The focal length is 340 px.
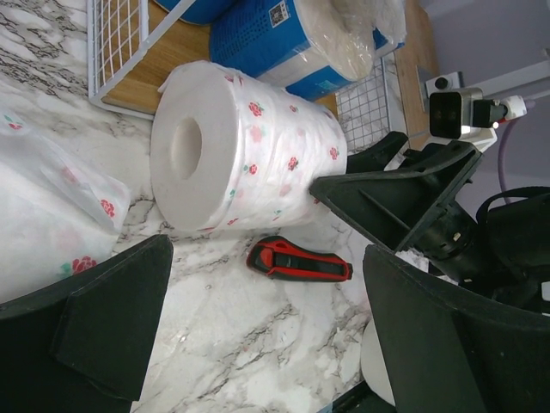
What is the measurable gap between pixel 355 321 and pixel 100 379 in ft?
1.251

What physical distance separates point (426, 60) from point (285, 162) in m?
0.696

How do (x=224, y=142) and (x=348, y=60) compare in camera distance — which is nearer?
(x=224, y=142)

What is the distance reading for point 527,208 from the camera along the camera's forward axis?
0.261 meters

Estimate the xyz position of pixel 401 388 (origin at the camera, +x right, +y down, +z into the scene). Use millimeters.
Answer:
(38, 55, 102)

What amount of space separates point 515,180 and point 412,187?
61.7 cm

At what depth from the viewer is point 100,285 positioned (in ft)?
0.310

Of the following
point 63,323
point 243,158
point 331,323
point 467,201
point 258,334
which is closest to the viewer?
point 63,323

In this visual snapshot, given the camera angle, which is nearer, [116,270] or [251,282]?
[116,270]

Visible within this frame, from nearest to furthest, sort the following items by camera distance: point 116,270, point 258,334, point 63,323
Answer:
point 63,323, point 116,270, point 258,334

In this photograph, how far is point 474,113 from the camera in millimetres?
277

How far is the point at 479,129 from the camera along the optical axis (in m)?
0.282

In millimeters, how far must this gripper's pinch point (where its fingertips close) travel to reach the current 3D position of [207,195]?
73

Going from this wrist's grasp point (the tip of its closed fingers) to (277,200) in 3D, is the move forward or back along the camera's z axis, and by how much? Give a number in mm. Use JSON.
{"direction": "forward", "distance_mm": 77}

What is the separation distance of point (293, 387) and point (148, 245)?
0.882 feet

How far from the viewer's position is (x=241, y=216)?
0.217 meters

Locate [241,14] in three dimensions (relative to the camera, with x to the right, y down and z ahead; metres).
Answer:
(-0.028, -0.157, 0.267)

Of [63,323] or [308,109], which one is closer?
[63,323]

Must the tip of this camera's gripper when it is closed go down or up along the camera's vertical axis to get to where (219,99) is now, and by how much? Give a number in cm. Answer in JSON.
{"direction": "up", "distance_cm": 8.4}

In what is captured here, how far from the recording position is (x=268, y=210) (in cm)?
22.9

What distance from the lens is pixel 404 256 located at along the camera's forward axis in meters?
0.557

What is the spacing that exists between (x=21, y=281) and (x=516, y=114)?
343mm

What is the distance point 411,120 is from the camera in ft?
2.139

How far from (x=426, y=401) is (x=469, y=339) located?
0.100 ft

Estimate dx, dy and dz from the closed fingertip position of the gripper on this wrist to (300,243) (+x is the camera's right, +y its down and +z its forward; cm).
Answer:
(3.2, 1.7, 22.4)

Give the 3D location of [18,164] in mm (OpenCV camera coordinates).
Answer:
(-88, -16, 113)

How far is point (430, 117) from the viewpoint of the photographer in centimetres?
31.3
